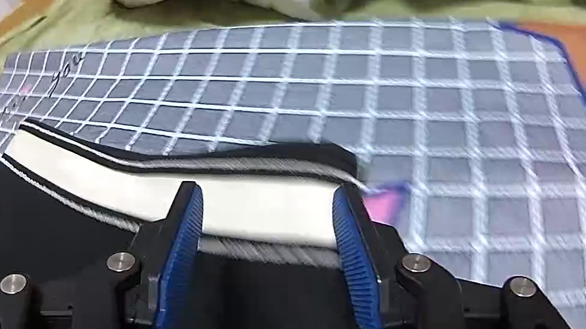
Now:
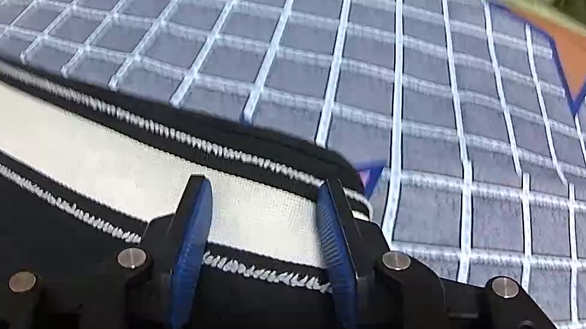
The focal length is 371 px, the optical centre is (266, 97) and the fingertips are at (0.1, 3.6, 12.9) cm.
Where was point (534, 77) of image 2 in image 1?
[543, 83]
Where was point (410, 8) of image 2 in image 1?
[428, 51]
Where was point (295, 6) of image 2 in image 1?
[335, 74]
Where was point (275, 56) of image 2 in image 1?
[324, 120]
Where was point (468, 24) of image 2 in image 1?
[477, 51]
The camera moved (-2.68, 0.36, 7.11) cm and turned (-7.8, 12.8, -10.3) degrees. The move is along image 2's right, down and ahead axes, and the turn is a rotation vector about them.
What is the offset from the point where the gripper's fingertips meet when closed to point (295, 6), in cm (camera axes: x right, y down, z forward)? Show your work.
In image 1: (335, 74)
Lens distortion: small
Without the rotation = (335, 74) rotated by (7.8, -12.8, 10.3) degrees = (260, 29)
Parallax in x = 260 - 295 = -35 px
Pixels from centre = 260 - 266 = -6 px
Depth = (focal length × move right - pixels from centre × move ahead) / parallax = (371 × (-2.68) - (-6) × 7.11) / (-35) = (-994.28 - (-42.66)) / (-35) = -951.62 / (-35) = 27.2 cm
Right of the camera ≈ 2.2 cm
Down from the camera ≈ -6.9 cm
From the fingertips = (right, down, depth) - fingertips = (2.2, -6.9, 27.2) - (0.1, 3.6, 12.9) = (2.1, -10.5, 14.3) cm
Between the fingers? no
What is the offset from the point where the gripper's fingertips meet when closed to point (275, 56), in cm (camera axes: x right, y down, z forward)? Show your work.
In image 1: (324, 120)
Lens distortion: small
Without the rotation = (324, 120) rotated by (7.8, -12.8, 10.3) degrees = (240, 72)
Parallax in x = 240 - 275 = -35 px
Pixels from centre = 240 - 266 = -26 px
Depth = (focal length × move right - pixels from centre × move ahead) / parallax = (371 × (-2.68) - (-26) × 7.11) / (-35) = (-994.28 - (-184.86)) / (-35) = -809.42 / (-35) = 23.1 cm
Right of the camera = (x - centre x) × depth / focal length = (275 - 266) × 23.1 / 371 = 0.6 cm
Down from the camera = (y - centre y) × depth / focal length = (56 - 97) × 23.1 / 371 = -2.6 cm
From the fingertips = (right, down, depth) - fingertips = (0.6, -2.6, 23.1) - (0.1, 3.6, 12.9) = (0.5, -6.2, 10.2) cm
Between the fingers? no
